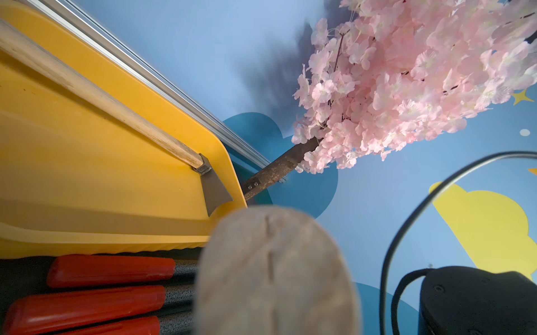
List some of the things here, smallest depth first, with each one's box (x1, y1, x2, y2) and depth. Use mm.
- red-handled tool: [47, 255, 197, 288], 161 mm
- red-handled tool: [3, 285, 194, 335], 185 mm
- silver metal rail: [17, 0, 270, 169], 210 mm
- yellow plastic tray: [0, 0, 246, 258], 211 mm
- pink artificial blossom tree: [292, 0, 537, 173], 324 mm

